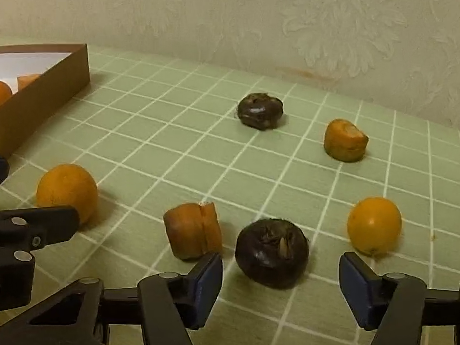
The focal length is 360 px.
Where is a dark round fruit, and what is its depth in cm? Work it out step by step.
Position in the image: (271, 253)
Opposite edges: (236, 239), (307, 263)
Size in the image = √((307 − 236)² + (263 − 239)²) = 75 px
True size ≈ 3.9 cm
Distance from the camera = focal length × true size ÷ size in the image = 360 × 3.9 ÷ 75 = 18.7 cm
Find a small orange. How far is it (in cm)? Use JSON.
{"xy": [374, 225], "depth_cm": 19.9}
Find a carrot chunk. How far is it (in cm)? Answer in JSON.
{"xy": [194, 230], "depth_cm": 17.8}
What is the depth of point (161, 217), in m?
0.216
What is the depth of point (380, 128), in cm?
34.4
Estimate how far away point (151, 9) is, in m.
0.431
